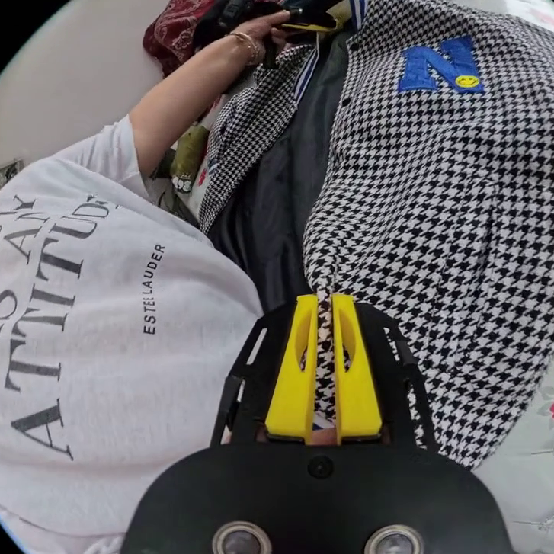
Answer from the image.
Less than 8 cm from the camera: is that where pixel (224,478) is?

yes

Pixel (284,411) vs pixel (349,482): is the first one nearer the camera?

no

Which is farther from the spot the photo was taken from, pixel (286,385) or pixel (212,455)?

pixel (286,385)

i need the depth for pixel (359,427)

5.2 cm

